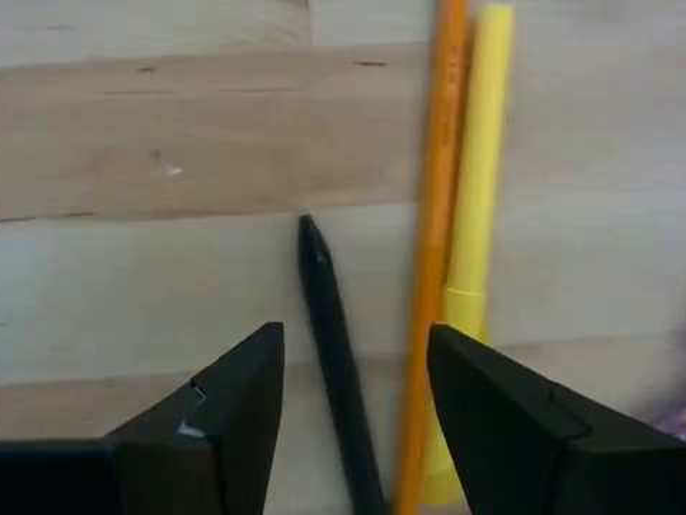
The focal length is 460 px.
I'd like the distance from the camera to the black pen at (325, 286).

Looks like 125 millimetres.

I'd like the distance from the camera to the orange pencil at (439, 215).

Looks like 125 millimetres.

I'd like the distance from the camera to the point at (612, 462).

Looks like 51 millimetres.

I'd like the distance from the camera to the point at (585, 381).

Looks like 141 millimetres.

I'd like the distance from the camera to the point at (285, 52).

Looks like 121 millimetres.

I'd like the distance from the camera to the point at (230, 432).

Looks like 63 millimetres.

